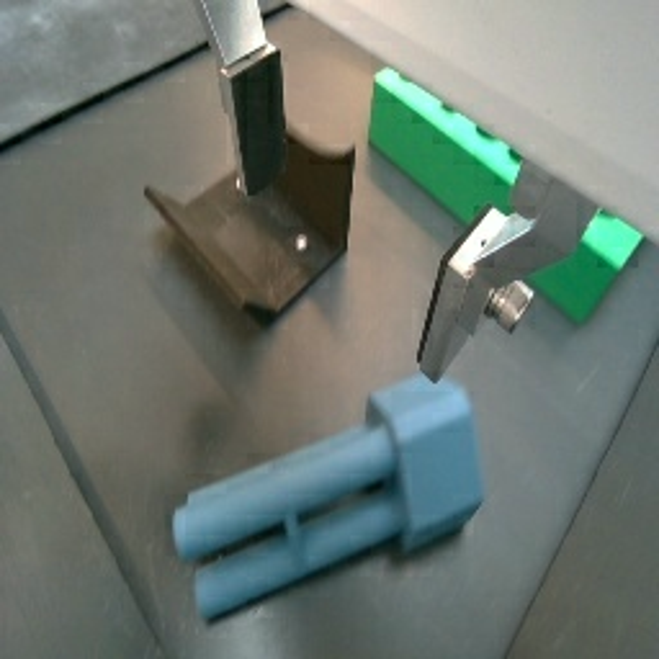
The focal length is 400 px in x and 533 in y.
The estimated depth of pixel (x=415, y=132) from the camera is 0.35 meters.
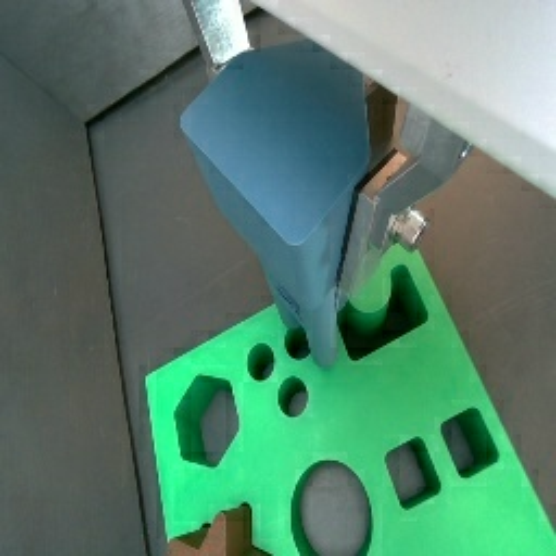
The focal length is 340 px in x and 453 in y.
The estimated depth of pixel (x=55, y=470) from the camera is 0.27 meters.
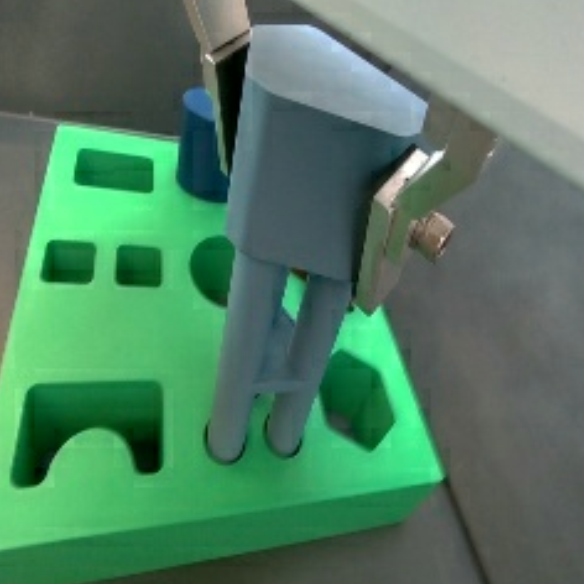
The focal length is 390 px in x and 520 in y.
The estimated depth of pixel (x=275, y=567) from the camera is 0.22 meters.
